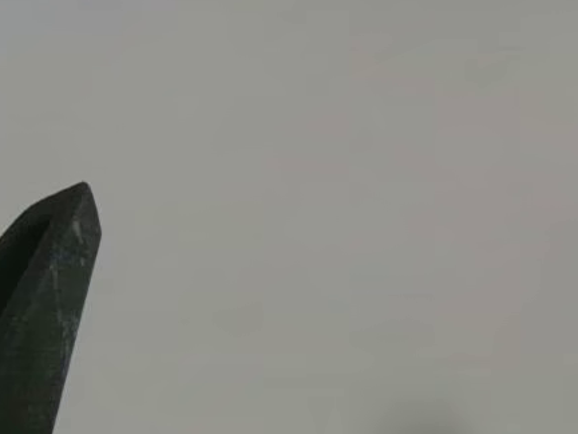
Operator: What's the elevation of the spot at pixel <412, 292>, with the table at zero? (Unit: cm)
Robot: The spot at pixel <412, 292> is 0.0 cm above the table.
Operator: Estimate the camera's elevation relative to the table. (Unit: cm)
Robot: The lens's height over the table is 17.3 cm.
